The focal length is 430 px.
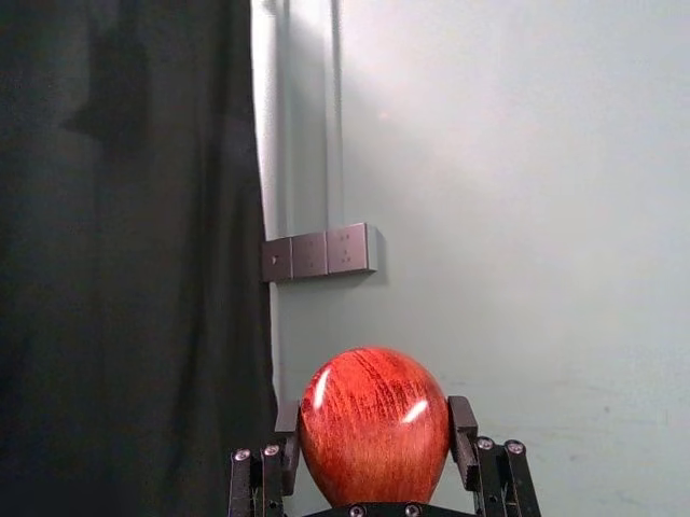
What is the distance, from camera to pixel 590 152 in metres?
0.597

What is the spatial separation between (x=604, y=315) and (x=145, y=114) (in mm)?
830

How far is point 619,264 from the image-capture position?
574 mm

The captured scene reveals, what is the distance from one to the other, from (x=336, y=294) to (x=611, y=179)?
492 millimetres

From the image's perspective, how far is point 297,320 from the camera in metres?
0.884

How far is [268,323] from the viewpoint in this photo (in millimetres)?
894

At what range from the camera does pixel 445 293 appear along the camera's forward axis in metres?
0.710

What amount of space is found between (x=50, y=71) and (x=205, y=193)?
32.0 cm

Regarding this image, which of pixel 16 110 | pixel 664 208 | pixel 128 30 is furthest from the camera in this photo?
pixel 128 30

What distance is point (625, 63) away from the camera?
0.577 meters

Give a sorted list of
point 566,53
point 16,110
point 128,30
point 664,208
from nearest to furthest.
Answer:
point 664,208, point 566,53, point 16,110, point 128,30

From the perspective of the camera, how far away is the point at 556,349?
2.012 ft

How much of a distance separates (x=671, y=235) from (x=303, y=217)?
1.994 ft

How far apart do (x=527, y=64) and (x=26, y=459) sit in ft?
3.188

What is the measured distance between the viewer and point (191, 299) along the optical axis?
2.629 feet

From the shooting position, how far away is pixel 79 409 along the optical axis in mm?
689

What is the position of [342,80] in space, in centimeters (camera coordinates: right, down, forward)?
(-0.4, -35.3, 83.2)

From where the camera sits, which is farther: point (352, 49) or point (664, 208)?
point (352, 49)

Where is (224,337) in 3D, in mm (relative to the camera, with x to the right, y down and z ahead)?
(-234, 154, 831)

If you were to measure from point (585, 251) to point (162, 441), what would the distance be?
768 mm

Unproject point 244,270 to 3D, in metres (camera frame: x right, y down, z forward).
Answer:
(-0.203, 0.023, 0.862)

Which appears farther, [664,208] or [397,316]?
[397,316]

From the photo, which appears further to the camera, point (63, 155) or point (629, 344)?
point (63, 155)
